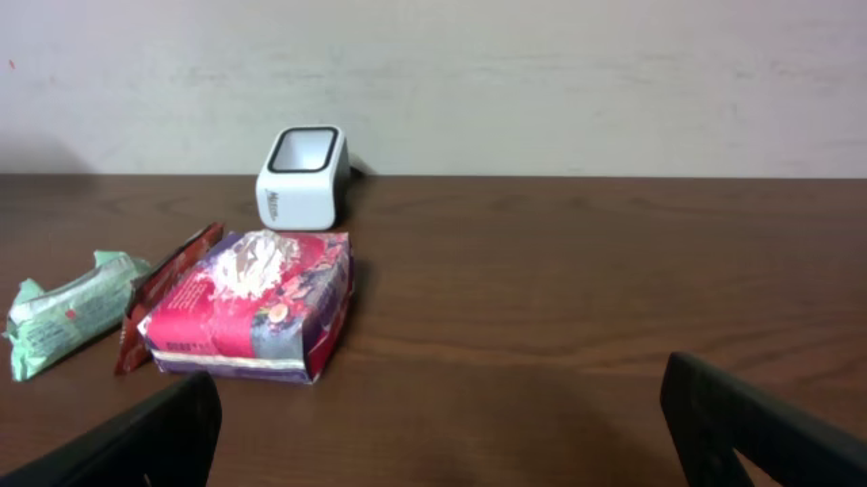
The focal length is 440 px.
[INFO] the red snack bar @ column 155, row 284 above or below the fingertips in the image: above
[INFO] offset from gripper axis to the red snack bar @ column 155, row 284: left: 233 mm, down: 114 mm
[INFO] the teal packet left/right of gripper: left
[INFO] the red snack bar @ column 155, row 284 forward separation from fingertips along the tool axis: 246 mm
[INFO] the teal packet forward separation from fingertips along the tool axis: 204 mm
